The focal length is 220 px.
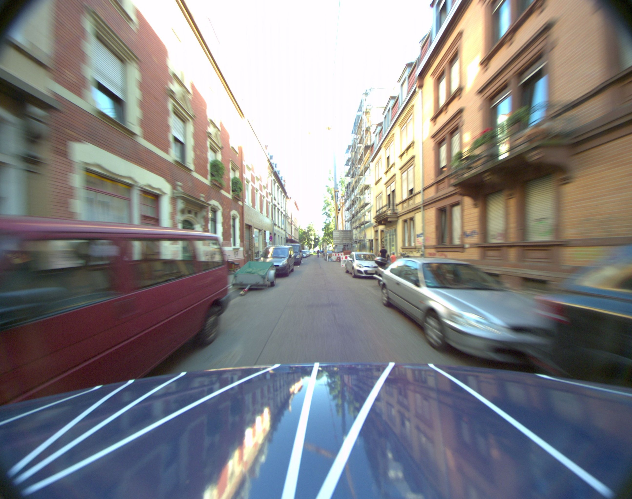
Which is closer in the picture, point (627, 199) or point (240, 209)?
point (627, 199)

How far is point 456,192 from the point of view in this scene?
28.4 ft

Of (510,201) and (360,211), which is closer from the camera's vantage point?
(510,201)

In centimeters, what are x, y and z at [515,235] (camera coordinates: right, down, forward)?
(627, -51, 703)

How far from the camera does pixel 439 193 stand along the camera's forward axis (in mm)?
11312

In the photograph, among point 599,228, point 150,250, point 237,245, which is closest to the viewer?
point 150,250

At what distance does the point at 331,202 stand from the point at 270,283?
2713 inches

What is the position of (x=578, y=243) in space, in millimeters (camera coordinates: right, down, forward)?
(6266, -198, 5326)

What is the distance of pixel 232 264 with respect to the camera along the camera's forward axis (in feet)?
43.4

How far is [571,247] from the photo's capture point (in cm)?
546

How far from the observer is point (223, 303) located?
425 centimetres

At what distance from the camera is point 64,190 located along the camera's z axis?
5031mm

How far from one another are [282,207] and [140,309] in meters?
35.2

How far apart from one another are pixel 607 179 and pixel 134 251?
8.66 meters

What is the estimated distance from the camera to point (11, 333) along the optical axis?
4.16 ft

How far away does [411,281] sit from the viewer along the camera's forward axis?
5.80 metres

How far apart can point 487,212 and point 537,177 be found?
7.04ft

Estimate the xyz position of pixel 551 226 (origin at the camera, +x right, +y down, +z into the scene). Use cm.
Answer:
(643, -70, 610)

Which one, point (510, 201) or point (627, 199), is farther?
point (510, 201)

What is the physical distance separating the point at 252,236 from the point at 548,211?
18.3m

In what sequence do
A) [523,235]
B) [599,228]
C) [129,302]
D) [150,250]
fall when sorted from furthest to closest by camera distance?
[523,235] > [599,228] > [129,302] > [150,250]

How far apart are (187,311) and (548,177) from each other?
355 inches

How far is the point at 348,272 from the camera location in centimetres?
1450
